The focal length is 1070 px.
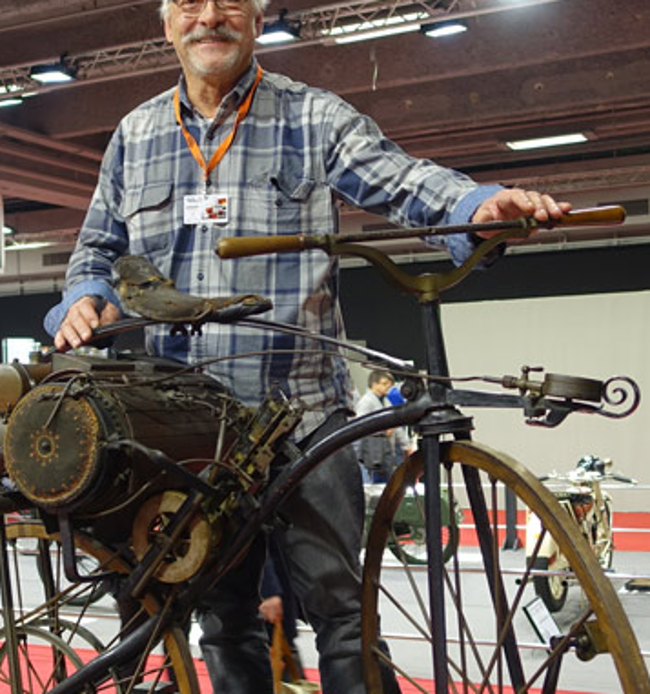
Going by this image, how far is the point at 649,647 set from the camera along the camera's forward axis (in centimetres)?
508

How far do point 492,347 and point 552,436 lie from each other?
4.17 feet

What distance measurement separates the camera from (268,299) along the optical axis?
194cm

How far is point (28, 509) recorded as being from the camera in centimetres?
187

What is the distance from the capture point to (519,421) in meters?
12.5

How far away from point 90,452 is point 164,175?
26.9 inches

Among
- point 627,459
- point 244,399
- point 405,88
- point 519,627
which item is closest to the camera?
point 244,399

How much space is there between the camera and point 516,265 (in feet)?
48.9

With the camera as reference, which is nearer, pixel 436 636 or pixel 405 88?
pixel 436 636

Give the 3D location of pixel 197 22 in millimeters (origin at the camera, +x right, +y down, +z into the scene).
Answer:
(-232, -585, 1971)

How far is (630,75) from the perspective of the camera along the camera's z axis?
874 centimetres

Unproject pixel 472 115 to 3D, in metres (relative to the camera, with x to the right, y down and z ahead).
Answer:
(1.26, -1.98, 9.40)

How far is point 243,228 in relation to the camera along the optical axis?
203cm

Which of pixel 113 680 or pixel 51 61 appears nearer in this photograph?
pixel 113 680

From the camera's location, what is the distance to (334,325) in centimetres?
211

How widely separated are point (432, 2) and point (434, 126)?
3.10 meters

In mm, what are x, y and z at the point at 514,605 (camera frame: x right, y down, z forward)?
(276, 376, 1543)

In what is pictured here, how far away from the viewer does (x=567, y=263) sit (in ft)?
48.0

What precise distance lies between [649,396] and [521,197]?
11.0 m

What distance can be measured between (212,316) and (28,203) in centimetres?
1388

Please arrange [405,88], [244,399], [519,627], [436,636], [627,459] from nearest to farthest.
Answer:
[436,636]
[244,399]
[519,627]
[405,88]
[627,459]

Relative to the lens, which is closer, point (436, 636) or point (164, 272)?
point (436, 636)

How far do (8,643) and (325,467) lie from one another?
0.67 meters
